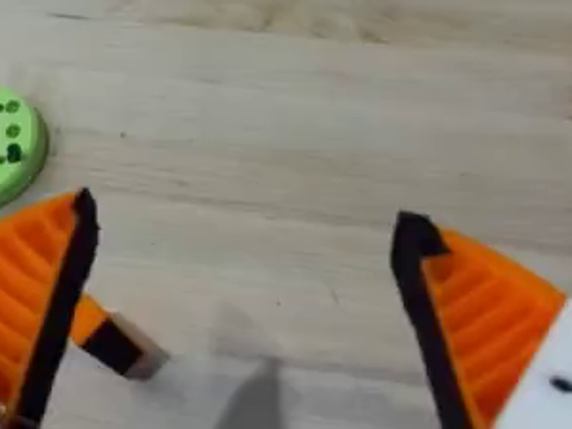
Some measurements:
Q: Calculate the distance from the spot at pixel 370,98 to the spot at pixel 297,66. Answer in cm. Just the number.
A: 5.5
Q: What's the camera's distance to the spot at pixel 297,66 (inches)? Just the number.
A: 18.8
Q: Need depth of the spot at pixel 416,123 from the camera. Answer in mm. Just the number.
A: 456
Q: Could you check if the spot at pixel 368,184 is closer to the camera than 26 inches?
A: Yes
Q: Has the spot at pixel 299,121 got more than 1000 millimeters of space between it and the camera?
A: No
